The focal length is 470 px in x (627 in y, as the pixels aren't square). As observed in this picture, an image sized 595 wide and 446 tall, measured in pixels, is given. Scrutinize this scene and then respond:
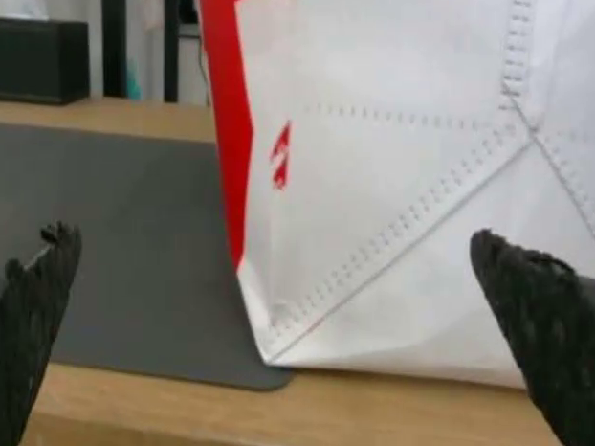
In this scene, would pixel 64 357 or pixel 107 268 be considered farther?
pixel 107 268

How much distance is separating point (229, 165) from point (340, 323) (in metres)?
0.082

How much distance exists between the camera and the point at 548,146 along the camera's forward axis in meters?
0.206

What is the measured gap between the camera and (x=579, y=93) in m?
0.203

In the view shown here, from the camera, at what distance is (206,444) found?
20.4 centimetres

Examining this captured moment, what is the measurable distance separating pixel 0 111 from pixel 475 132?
67.7cm

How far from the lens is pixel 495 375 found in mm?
234

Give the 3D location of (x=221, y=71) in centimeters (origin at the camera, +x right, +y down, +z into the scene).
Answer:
(-3.9, -5.7, 23.1)

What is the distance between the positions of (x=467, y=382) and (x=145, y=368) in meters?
0.166

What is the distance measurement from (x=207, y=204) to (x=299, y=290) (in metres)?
0.223

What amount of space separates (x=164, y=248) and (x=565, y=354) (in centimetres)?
29.1

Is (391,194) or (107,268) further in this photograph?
(107,268)

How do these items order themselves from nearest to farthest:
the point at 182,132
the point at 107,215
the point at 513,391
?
1. the point at 513,391
2. the point at 107,215
3. the point at 182,132

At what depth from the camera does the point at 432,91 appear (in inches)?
8.00

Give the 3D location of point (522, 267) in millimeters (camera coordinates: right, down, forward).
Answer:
(51, 8, 113)

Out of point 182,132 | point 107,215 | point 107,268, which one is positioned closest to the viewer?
point 107,268

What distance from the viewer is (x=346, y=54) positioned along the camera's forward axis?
0.665 feet

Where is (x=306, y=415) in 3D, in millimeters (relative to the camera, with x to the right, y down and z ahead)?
(4, 68, 219)

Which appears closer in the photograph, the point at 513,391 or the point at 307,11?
the point at 307,11

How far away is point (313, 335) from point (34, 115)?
595mm

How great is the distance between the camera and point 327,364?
234 mm

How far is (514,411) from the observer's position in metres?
0.240

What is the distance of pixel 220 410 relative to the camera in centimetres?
21.7
